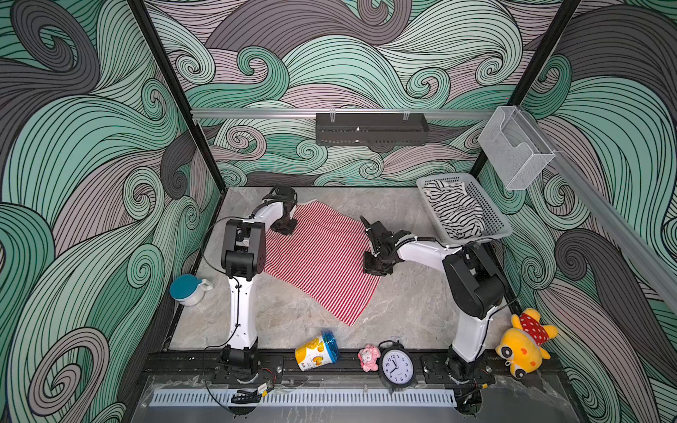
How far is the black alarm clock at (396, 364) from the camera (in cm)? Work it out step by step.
Edges: (379, 368), (414, 361)
Real size ≈ 10.5 cm
Size in pixels = √((414 − 379)² + (368 − 361)²) = 36 px
Focal length ≈ 260 px
Depth = focal length × real size ÷ size in pixels = 260 × 10.5 ÷ 36 = 75.8 cm
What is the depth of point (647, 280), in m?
0.52
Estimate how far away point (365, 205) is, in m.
1.17
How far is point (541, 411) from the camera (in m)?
0.70
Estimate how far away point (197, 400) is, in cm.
70.4
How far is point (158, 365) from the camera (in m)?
0.76
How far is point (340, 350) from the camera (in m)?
0.80
